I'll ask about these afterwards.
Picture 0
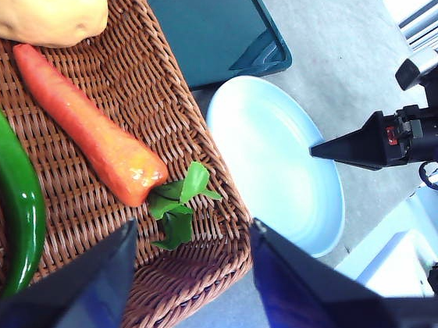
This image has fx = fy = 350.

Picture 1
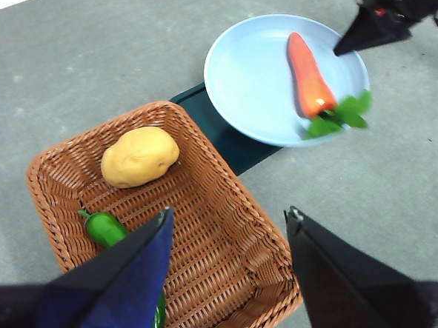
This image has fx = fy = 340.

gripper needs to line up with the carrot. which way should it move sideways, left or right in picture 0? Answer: left
